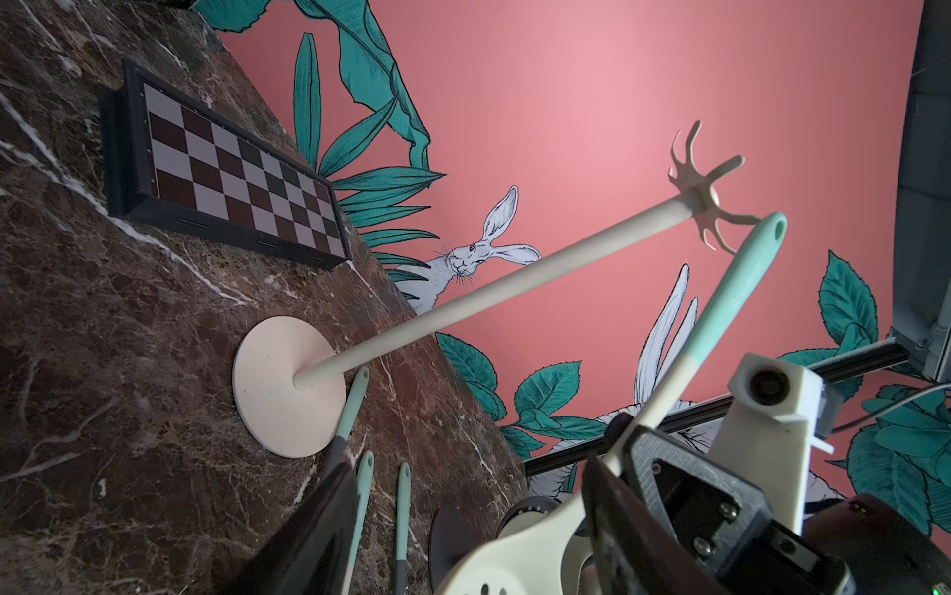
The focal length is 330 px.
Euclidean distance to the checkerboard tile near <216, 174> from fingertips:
0.360 m
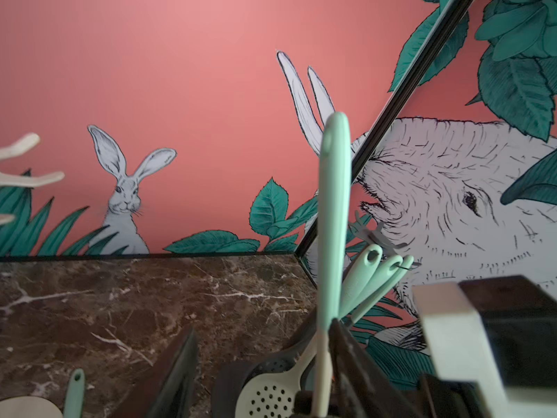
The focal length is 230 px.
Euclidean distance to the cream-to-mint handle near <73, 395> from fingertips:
0.439 m
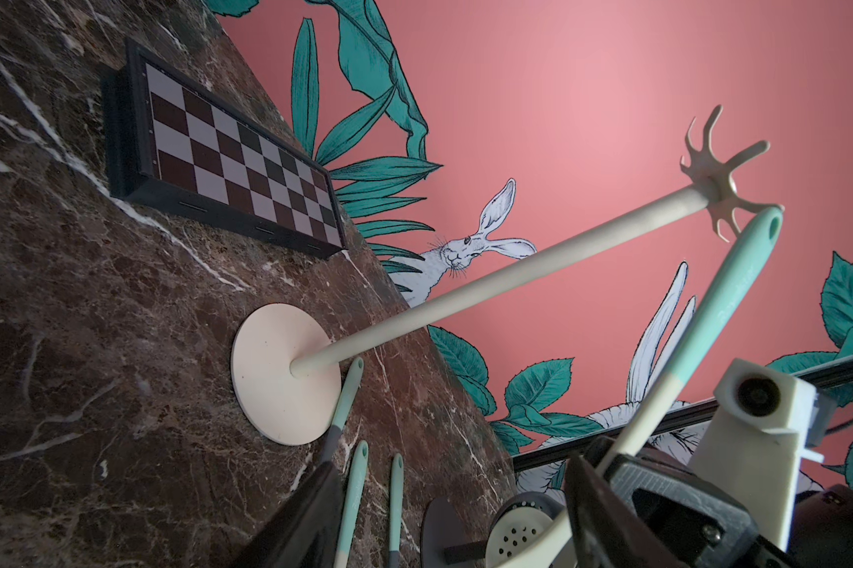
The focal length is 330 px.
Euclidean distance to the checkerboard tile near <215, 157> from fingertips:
0.351 m
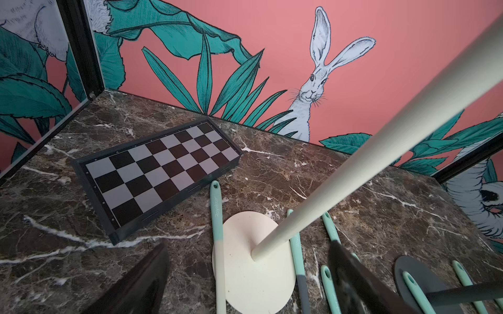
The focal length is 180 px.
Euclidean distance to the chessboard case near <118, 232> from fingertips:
0.210 m
